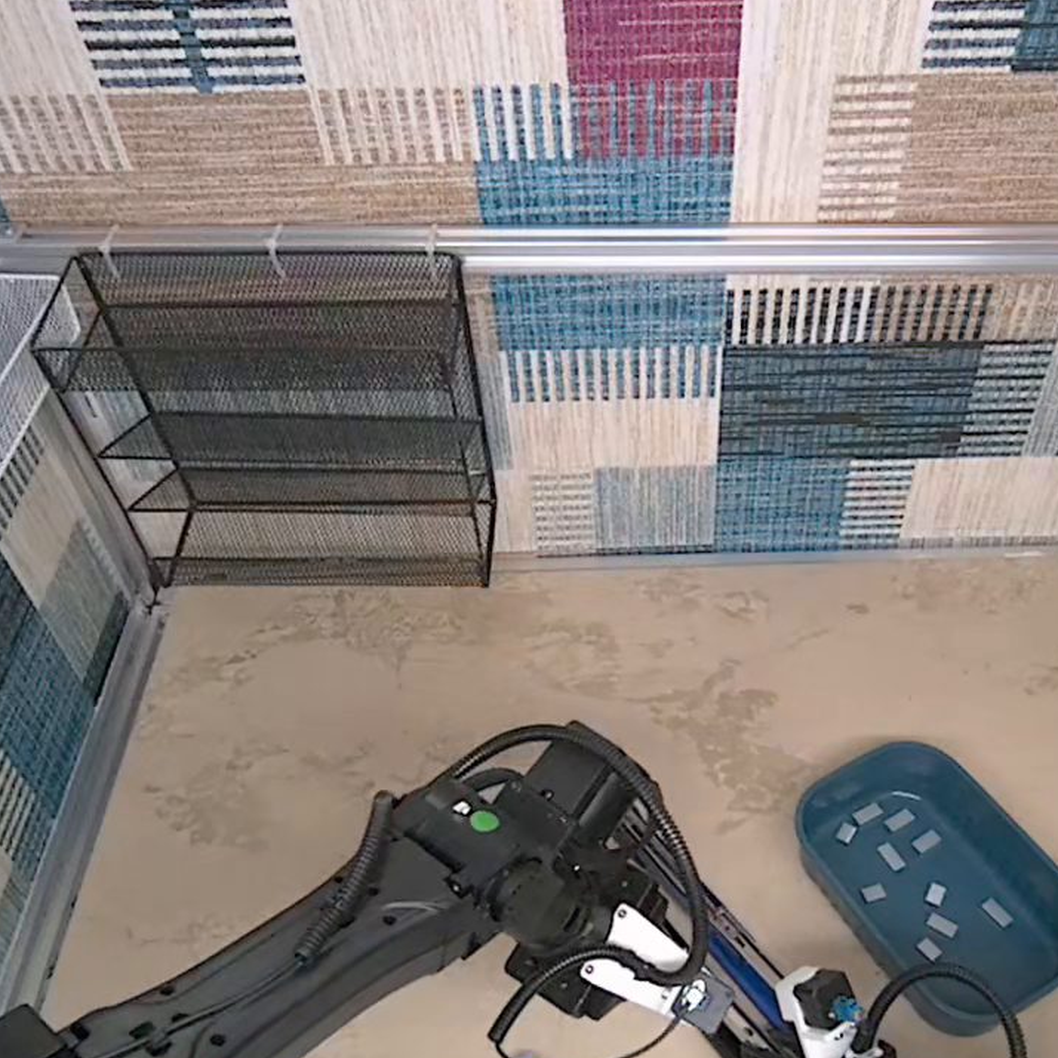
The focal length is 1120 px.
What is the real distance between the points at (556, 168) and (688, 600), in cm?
45.5
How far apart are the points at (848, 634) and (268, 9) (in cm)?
75.5
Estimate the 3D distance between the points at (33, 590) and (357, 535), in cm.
32.4
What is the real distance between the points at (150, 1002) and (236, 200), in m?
0.73
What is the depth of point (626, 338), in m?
1.07
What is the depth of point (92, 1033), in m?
0.45
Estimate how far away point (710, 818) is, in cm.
103.1
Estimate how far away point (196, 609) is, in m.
1.22
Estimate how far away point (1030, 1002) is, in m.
0.87
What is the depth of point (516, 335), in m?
1.06
